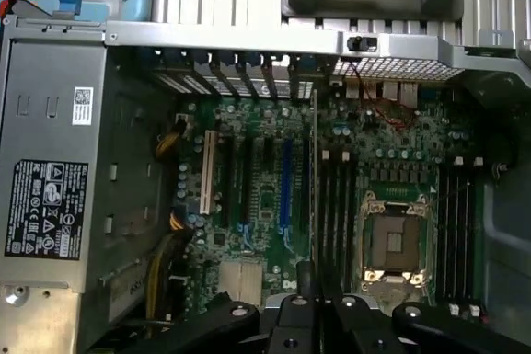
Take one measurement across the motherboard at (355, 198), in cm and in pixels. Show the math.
Physical size ≈ 31.9 cm
Endpoints: (175, 198), (478, 198)
Size in pixels = 478 − 175 = 303 px
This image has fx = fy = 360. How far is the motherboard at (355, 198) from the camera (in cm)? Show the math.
Depth = focal length × physical size ÷ size in pixels = 360 × 31.9 ÷ 303 = 37.9 cm
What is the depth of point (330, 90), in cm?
38.7
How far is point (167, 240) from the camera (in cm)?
30.4
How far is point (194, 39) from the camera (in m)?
0.240
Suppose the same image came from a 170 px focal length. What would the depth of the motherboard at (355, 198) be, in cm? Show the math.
Depth = focal length × physical size ÷ size in pixels = 170 × 31.9 ÷ 303 = 17.9 cm
